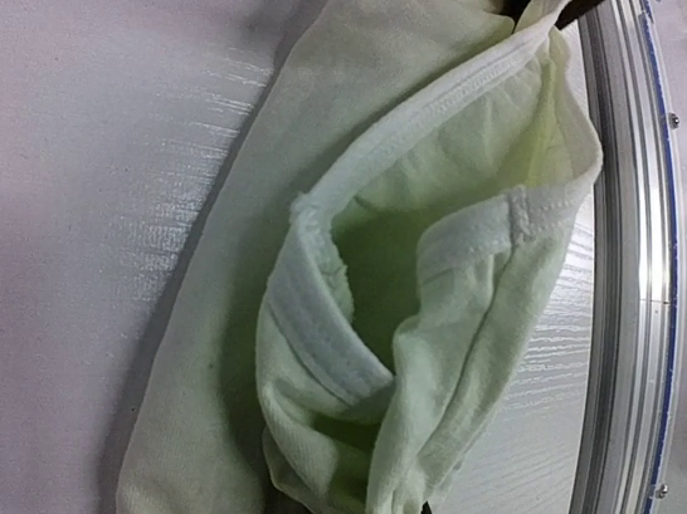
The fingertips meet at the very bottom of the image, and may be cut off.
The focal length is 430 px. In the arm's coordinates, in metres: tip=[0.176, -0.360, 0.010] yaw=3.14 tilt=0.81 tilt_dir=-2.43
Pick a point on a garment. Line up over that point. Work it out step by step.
Garment: pixel (420, 259)
Spot straight below the gripper: (372, 494)
Gap right in the image ≈ -0.006 m (measured in the arm's xy plane; from this camera angle, the point appears right of the landing spot)
Gap up in the image ≈ 0.057 m
Image right, in the arm's axes = (cos(yaw), sin(yaw)) = (cos(3.14), sin(3.14)) = (-1.000, 0.002)
Image up, in the arm's axes = (-sin(yaw), cos(yaw)) = (-0.002, -1.000)
Move = gap right · image right + gap up · image up = -0.006 · (-1.000, 0.002) + 0.057 · (-0.002, -1.000) = (0.006, -0.057) m
Goal = tip + move = (0.176, -0.360) + (0.006, -0.057) = (0.182, -0.417) m
Length of the move = √(0.006² + (-0.057)²) = 0.057 m
Lined up to begin with (within 0.02 m)? 0.057 ≥ 0.02, so no
